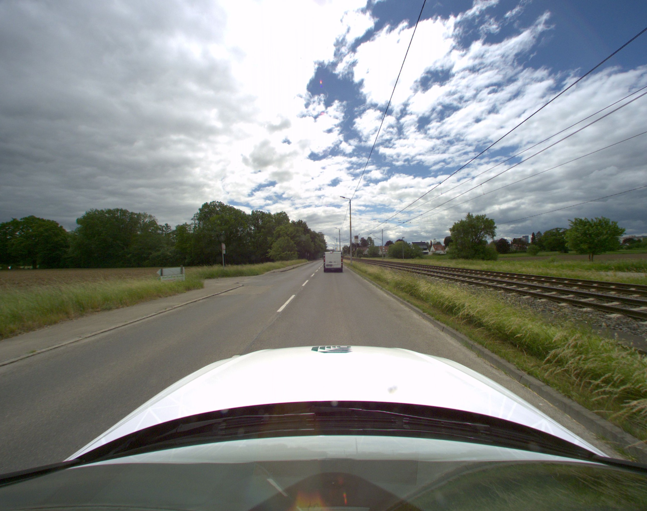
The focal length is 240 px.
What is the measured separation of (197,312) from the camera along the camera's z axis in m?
7.35

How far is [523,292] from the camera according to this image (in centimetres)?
909

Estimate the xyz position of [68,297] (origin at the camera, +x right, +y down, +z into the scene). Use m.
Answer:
(-7.33, 1.22, 6.85)

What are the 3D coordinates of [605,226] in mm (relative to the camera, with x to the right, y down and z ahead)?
(25193, -2444, 21944)

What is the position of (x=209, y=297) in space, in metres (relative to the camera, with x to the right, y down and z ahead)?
(-4.99, 1.79, 10.17)

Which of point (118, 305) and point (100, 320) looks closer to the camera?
point (100, 320)

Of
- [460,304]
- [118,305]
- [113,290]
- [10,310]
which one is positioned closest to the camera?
[460,304]

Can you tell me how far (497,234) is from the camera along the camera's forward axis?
42.4 m

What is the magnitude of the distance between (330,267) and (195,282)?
11.8 metres

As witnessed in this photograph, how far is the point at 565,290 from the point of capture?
9.00 meters

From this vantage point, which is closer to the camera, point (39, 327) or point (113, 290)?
point (39, 327)

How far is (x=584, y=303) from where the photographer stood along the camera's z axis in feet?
22.6

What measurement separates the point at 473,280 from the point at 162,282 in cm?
1660

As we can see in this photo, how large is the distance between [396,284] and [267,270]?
19.6m

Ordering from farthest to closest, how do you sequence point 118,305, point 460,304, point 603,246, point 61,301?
point 603,246, point 118,305, point 61,301, point 460,304

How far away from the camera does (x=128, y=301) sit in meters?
8.51

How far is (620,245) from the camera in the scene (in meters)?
21.4

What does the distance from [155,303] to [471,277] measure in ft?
54.0

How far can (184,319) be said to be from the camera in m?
6.32

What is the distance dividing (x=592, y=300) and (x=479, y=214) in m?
41.1

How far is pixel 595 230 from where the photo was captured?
888 inches

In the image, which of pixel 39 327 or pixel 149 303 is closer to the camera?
pixel 39 327

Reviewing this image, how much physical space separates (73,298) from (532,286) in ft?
54.3
